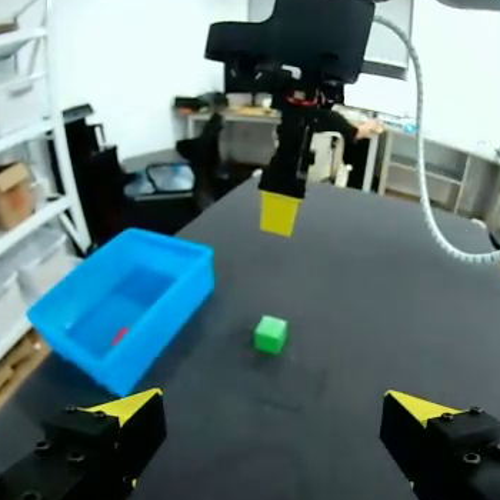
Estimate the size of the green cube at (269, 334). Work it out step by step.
Physical size ≈ 4.5 cm
Edge pixels: (266, 353), (274, 316)
Size in pixels = sqrt((274 - 266)^2 + (353 - 316)^2) = 38 px
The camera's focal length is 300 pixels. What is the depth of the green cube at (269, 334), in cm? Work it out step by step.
Depth = focal length * physical size / size in pixels = 300 * 4.5 / 38 = 35.5 cm
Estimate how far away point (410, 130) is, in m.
2.173
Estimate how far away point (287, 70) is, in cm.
14.5
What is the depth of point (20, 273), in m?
1.063
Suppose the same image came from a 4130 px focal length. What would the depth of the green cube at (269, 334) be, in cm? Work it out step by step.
Depth = focal length * physical size / size in pixels = 4130 * 4.5 / 38 = 489.1 cm
